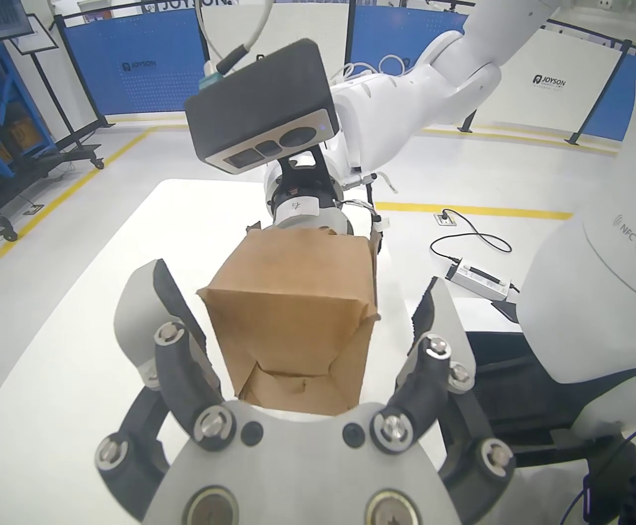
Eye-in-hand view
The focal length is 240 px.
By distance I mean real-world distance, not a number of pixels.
measured distance the spot at pixel (x=241, y=166) to the spot at pixel (x=318, y=168): 0.08 m
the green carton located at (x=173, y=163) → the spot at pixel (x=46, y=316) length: no green carton in view
carton in view: yes
spatial distance the spot at pixel (x=148, y=231) to the spot at pixel (x=519, y=198): 2.40 m
